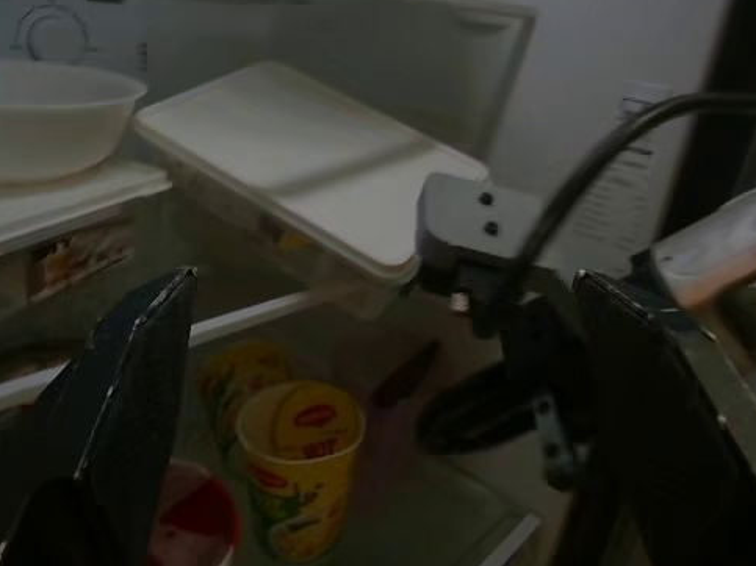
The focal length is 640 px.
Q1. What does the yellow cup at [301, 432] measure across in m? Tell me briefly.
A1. 0.070 metres

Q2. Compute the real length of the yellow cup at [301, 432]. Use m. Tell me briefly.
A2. around 0.119 metres

